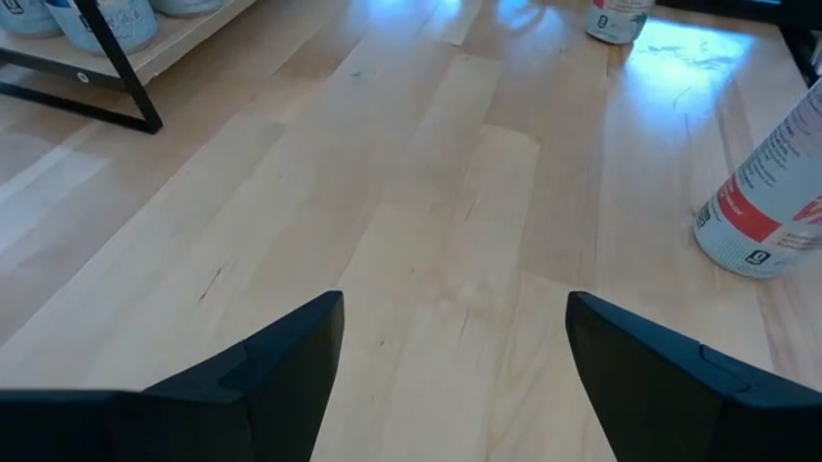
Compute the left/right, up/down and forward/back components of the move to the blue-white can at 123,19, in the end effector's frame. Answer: 200 millimeters left / 96 millimeters up / 201 millimeters forward
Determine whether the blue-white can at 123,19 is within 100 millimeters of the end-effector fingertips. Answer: No
